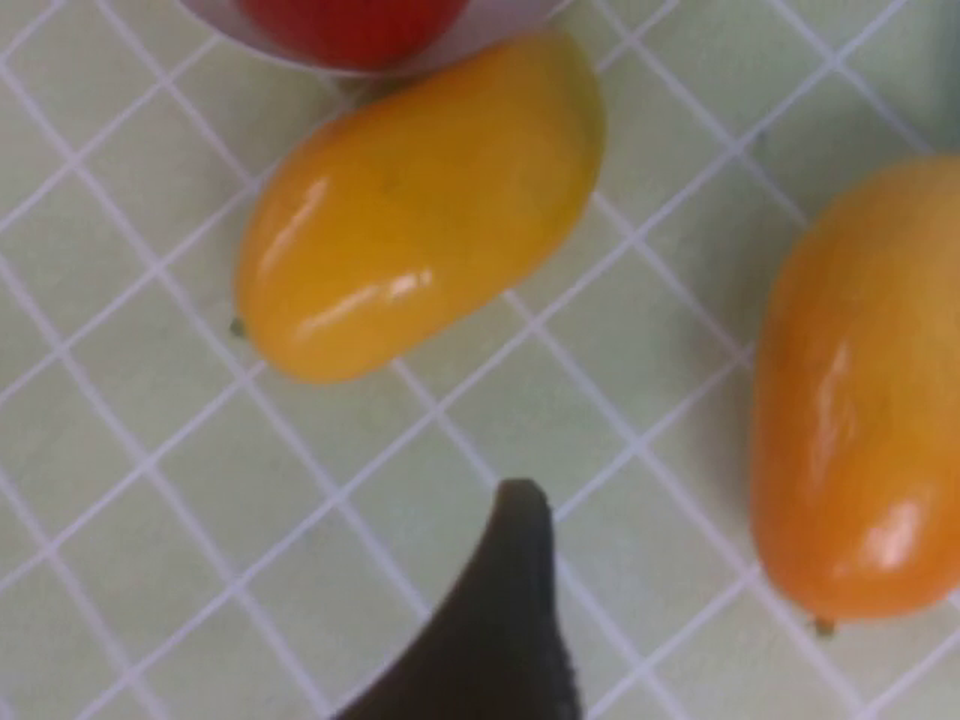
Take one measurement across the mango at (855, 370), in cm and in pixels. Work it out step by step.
Actual span ≈ 10.7 cm
Opposite edges: (855, 186), (855, 618)
Span in the image = 618 - 186 = 432 px
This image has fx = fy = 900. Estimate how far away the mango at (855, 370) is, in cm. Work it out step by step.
Depth = focal length · actual span / span in the image = 900 · 10.7 / 432 = 22.3 cm
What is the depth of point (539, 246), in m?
0.243
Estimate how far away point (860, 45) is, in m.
0.280
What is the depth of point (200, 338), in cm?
28.7
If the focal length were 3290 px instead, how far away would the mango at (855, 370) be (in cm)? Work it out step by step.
Depth = focal length · actual span / span in the image = 3290 · 10.7 / 432 = 81.5 cm
